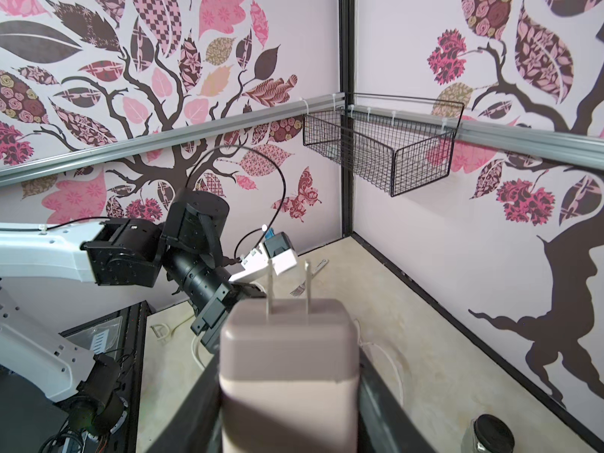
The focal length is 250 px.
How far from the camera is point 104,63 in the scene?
503 mm

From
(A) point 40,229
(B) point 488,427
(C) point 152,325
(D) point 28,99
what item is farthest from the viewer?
(C) point 152,325

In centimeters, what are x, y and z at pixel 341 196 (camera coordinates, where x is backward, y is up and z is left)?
(-94.0, 10.5, -14.1)

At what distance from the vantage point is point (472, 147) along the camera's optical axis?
1.691 ft

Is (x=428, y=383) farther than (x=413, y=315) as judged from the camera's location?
No

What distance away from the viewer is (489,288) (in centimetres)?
57.6

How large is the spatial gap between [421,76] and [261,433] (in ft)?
2.16

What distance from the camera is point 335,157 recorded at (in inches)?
25.70

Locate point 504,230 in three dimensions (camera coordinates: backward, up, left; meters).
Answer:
(-0.514, -0.005, -0.390)

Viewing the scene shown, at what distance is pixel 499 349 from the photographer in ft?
1.92

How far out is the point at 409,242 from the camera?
0.75m

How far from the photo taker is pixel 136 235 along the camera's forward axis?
0.32 meters

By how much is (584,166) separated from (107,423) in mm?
849

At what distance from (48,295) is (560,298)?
1.15 metres

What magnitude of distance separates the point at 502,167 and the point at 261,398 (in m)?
0.57

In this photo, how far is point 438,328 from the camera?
0.63m
